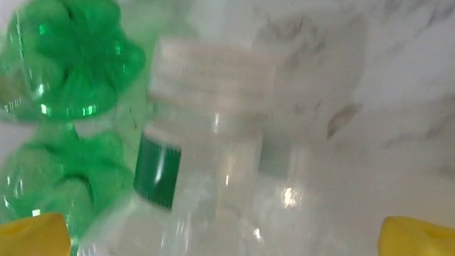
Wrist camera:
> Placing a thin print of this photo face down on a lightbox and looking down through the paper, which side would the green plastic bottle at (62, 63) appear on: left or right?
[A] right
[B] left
A
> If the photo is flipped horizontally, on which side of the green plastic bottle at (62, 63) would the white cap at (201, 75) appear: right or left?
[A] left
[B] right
A
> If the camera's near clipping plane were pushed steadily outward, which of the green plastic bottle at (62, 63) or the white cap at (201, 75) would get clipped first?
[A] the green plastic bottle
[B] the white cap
B
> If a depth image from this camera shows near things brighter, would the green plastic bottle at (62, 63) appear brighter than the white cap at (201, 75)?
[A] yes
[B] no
B
